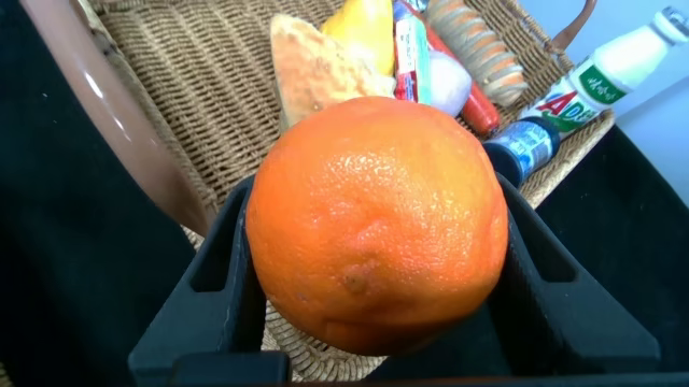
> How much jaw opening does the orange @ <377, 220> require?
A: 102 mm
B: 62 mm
B
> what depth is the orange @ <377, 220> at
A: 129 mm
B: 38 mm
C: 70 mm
C
